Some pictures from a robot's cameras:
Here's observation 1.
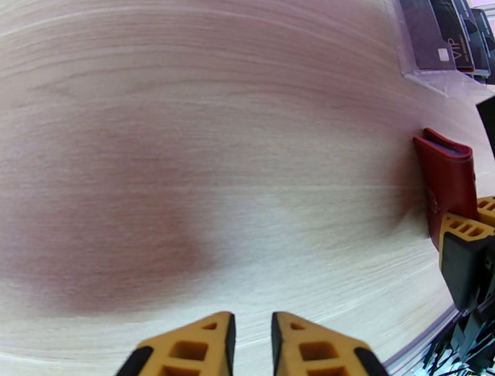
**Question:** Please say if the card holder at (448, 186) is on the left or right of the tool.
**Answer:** right

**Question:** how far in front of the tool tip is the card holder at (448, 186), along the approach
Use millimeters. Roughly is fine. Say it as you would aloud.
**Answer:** sixty-seven millimetres

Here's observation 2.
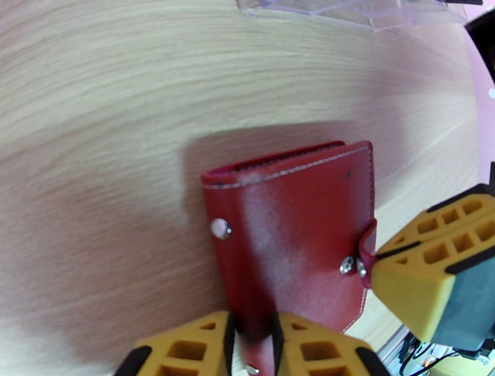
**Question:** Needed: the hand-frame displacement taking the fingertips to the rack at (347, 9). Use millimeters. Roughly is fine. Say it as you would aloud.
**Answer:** right fifty-two millimetres, then up one hundred twenty-five millimetres, then forward eighty-two millimetres

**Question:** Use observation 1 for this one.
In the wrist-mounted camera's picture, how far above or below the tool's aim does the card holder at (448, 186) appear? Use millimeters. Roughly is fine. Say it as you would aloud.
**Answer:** up twenty-four millimetres

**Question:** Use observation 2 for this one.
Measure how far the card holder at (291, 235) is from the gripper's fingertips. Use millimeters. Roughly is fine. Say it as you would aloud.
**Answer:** thirty-six millimetres

